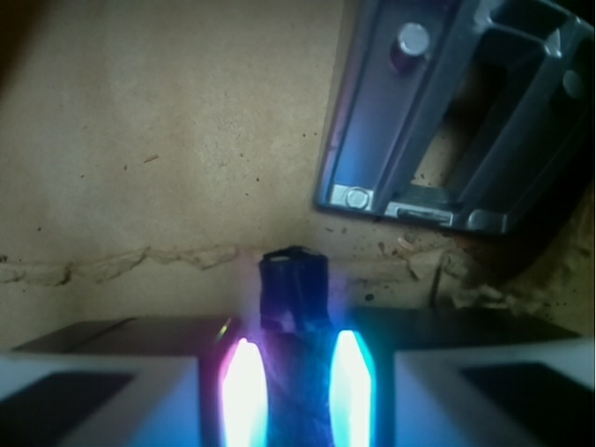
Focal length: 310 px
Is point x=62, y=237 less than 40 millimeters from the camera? No
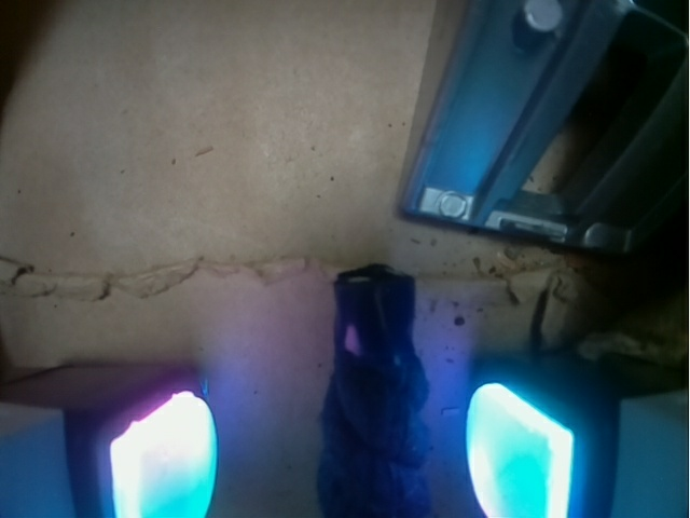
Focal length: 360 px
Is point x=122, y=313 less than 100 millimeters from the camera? Yes
